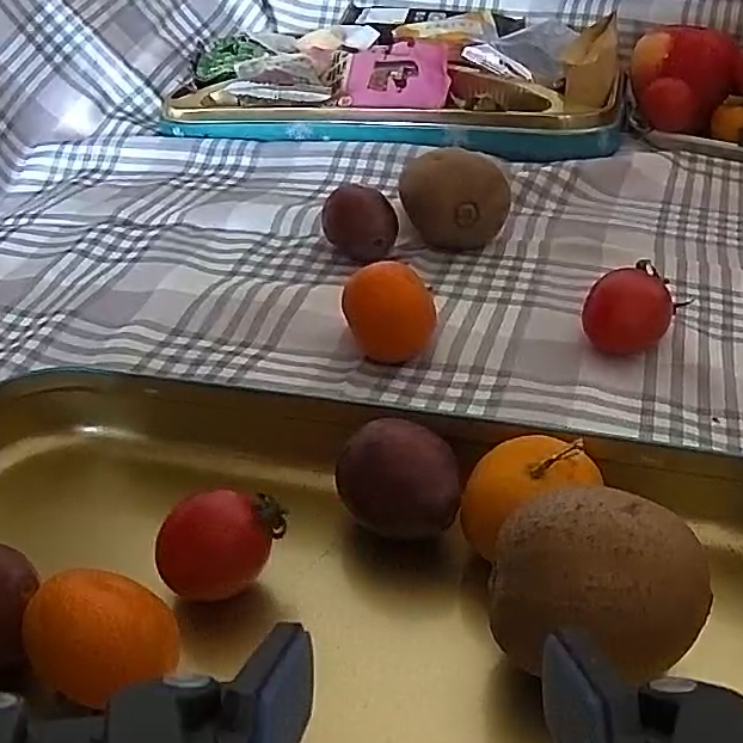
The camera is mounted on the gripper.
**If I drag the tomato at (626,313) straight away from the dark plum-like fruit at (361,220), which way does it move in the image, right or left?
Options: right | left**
right

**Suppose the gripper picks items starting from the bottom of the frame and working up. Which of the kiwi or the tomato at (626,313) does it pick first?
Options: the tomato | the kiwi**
the tomato

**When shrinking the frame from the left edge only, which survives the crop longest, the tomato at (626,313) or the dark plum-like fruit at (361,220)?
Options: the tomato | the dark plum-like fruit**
the tomato

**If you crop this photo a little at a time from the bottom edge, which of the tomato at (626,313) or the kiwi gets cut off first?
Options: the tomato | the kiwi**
the tomato

